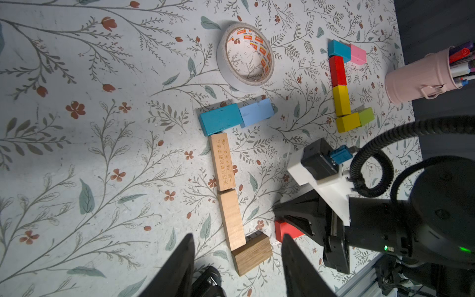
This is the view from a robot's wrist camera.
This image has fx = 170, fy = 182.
The left-right offset of the darker block at pixel column 253, row 253 with respect to the end effector is 2.3cm to the right.
The horizontal offset in the image from the tool tip to the inscribed block at pixel column 222, row 161 is 2.0cm to the left.
Lining the jaws up with the teal block at pixel column 221, row 120 requires a translation of 2.2cm to the left and 1.4cm up.
The straight-line distance between the gripper tips and the plain block at pixel column 231, row 220 is 14.4cm.
To point straight at the darker block at pixel column 253, row 253, the robot's hand shifts in its camera picture down.
Moving straight along its axis, the tool tip reaches the level of the teal block at pixel column 221, row 120 after 16.3cm.
